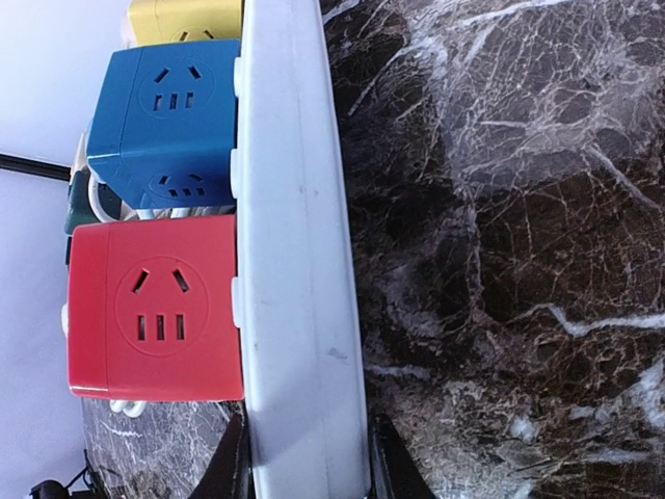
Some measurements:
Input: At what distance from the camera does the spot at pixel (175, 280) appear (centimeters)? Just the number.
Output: 9.4
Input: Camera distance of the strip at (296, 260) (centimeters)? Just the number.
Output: 8.4
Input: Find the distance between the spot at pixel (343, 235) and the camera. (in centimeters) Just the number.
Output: 8.7
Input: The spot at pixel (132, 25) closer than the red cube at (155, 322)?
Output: no
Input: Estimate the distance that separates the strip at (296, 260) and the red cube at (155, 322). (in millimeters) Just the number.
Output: 45
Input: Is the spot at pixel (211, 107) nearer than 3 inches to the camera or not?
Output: no
